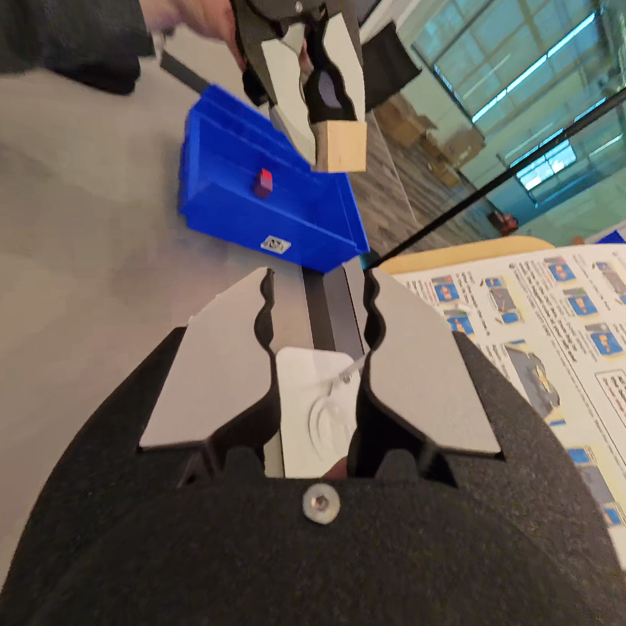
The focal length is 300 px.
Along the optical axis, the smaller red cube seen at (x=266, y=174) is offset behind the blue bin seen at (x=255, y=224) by one hundred twenty-seven millimetres.
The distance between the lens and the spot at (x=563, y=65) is four thousand six hundred forty-nine millimetres.
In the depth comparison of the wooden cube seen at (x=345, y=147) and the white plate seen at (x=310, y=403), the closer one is the wooden cube.
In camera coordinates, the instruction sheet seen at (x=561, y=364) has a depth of two hundred ninety-seven millimetres.
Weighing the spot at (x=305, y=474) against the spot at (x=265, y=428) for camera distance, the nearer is the spot at (x=265, y=428).
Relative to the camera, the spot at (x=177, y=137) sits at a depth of four hundred eighty-two millimetres.
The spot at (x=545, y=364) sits two hundred ninety-eight millimetres from the camera.
